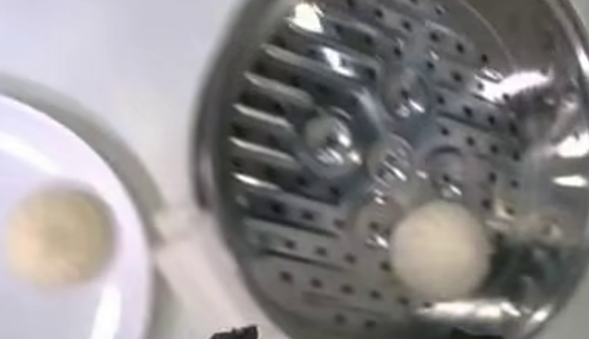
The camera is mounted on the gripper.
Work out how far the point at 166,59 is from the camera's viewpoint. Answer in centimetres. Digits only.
49.2
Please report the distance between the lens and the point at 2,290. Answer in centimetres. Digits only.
43.6
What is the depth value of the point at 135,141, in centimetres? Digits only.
47.9
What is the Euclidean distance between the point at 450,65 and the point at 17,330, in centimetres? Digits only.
42.4
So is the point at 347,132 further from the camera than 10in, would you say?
yes
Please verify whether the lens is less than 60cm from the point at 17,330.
yes
